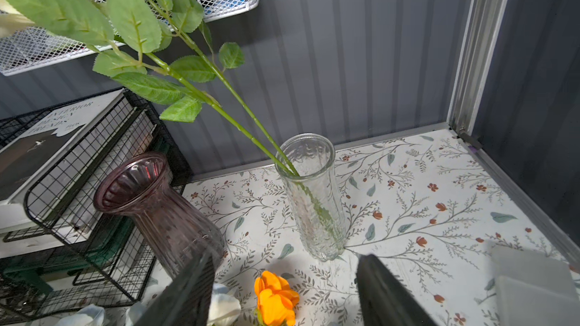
How far in front of the end effector tip, along its axis, is the orange bloom at (275, 298)?
Options: 0.065 m | 0.033 m | 0.128 m | 0.017 m
-> 0.128 m
Which side would I find the orange bloom at (275, 298) on relative to my fingers, left or right?
Options: left | right
-> left
